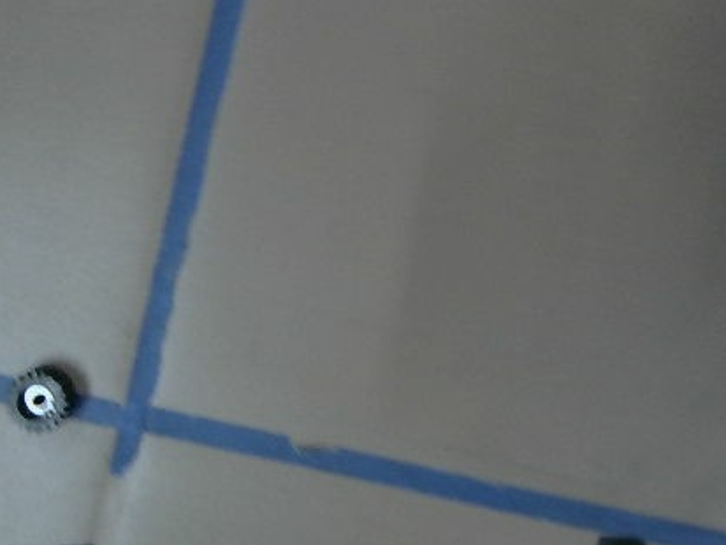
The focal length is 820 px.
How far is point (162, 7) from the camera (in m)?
0.27
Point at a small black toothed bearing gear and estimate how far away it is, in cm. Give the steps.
Position in the image: (44, 396)
Endpoints: (20, 419), (66, 373)
Span in the image = √((66 - 20)² + (419 - 373)²) = 65 px
True span ≈ 2.3 cm
Distance from the camera = focal length × true span / span in the image = 820 × 2.3 / 65 = 29.0 cm
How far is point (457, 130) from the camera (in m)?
0.27
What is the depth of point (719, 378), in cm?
27.9
